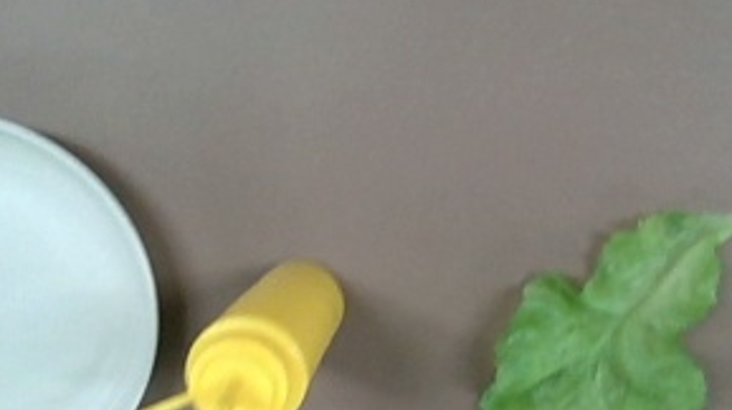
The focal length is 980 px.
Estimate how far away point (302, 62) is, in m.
0.495
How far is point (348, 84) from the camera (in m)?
0.497
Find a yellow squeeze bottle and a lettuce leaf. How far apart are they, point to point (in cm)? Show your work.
Yellow squeeze bottle: pixel (254, 360), depth ~ 37.4 cm
Lettuce leaf: pixel (591, 398), depth ~ 51.9 cm
Gap across the image ~ 15.0 cm
Depth gap = 51.9 - 37.4 = 14.5 cm
Distance = sqrt(gap across the image**2 + depth gap**2) = sqrt(15.0**2 + 14.5**2) = 20.9 cm
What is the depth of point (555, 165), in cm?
50.5
